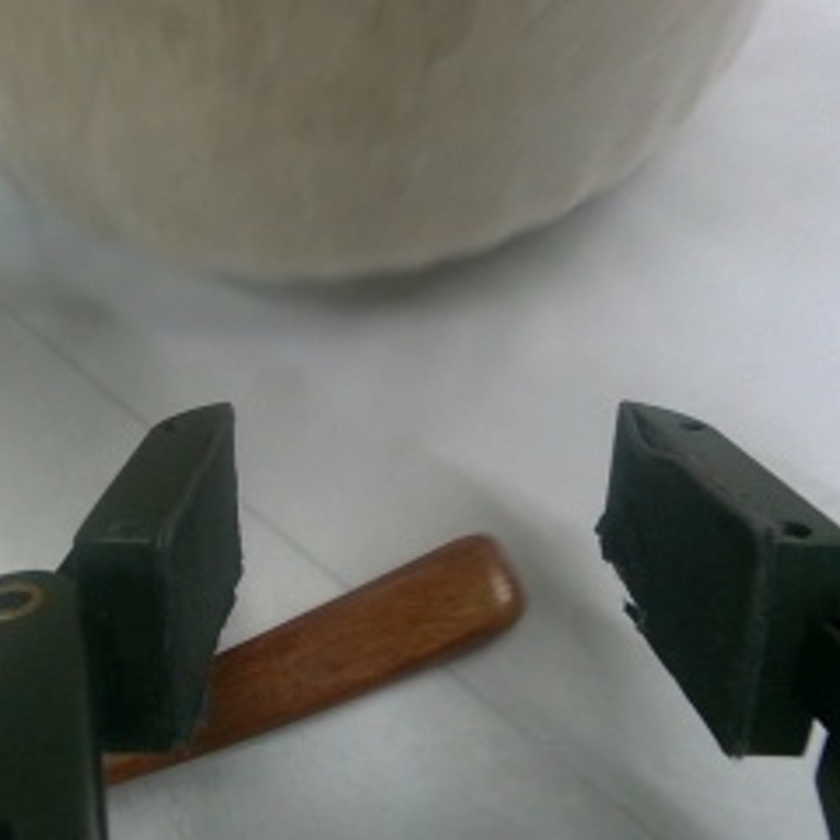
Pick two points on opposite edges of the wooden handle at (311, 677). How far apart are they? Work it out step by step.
Real span ≈ 1.4 cm
Endpoints: (286, 625), (327, 710)
Span in the image = √((327 − 286)² + (710 − 625)²) = 94 px
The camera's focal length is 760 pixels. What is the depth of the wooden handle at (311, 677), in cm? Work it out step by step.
Depth = focal length × real span / span in the image = 760 × 1.4 / 94 = 11.3 cm
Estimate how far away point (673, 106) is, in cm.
12.8
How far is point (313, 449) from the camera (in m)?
0.137
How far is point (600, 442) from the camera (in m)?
0.132
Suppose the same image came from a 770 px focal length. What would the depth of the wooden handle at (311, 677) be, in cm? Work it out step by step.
Depth = focal length × real span / span in the image = 770 × 1.4 / 94 = 11.5 cm
